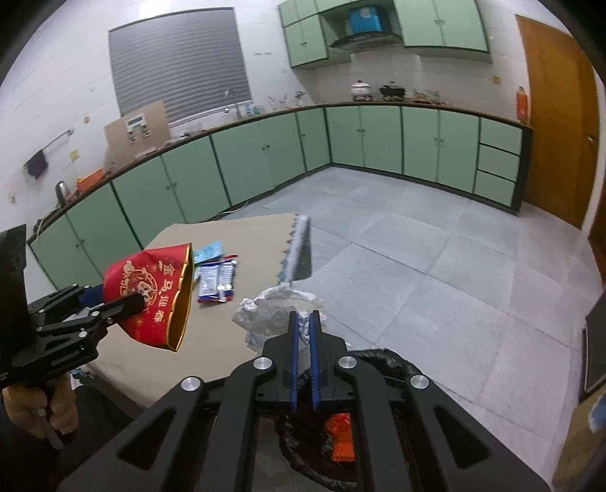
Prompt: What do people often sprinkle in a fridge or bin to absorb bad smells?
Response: Baking soda

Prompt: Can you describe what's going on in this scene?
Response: A gripper holds a crumpled white plastic or paper item above a bin with a black liner, while a second gripper at the left holds a red packet with gold decoration. Between them is a table with a beige cover and a few small packets on it. Behind is a kitchen with green cabinets, white tiled walls and a grey tile floor.

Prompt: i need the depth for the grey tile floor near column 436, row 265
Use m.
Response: 1.119

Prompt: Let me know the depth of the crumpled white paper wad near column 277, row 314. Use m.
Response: 0.140

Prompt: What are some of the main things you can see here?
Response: Grippers, red packet, small packets, covered table, lined bin, green cabinets, pots, wooden door

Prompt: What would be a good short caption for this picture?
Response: Clearing up with grippers in a green kitchen

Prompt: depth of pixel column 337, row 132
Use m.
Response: 2.323

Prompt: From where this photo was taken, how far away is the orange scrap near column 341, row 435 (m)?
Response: 0.504

